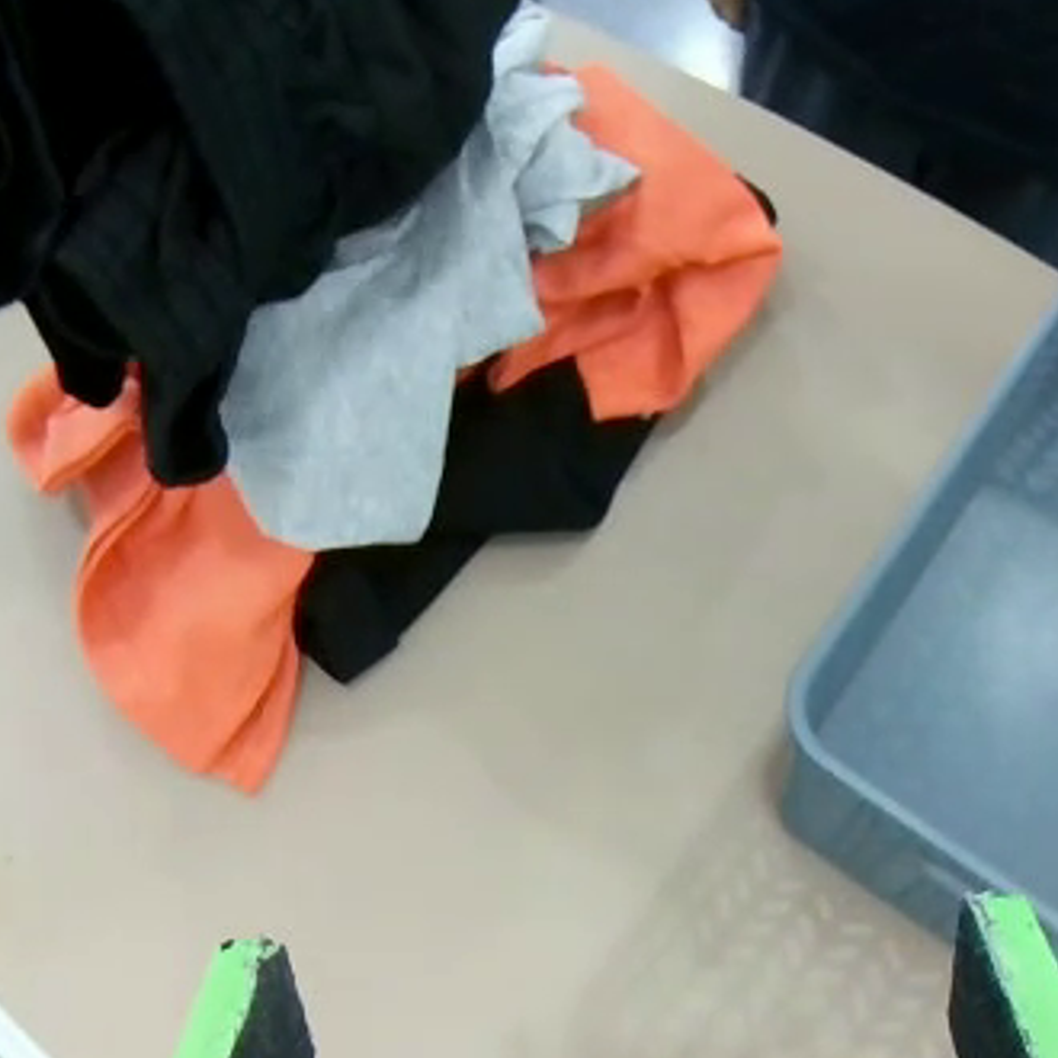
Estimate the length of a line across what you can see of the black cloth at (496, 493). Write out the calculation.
Real size ≈ 15.9 cm
Edges: (341, 680), (581, 392)
Size in the image = √((581 − 341)² + (680 − 392)²) = 375 px
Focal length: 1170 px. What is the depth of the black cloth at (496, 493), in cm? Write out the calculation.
Depth = focal length × real size ÷ size in the image = 1170 × 15.9 ÷ 375 = 49.6 cm
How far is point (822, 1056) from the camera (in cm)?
43.3
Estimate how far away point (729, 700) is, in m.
0.48
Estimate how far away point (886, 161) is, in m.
0.80
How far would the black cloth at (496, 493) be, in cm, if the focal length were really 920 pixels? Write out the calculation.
Depth = focal length × real size ÷ size in the image = 920 × 15.9 ÷ 375 = 39.0 cm
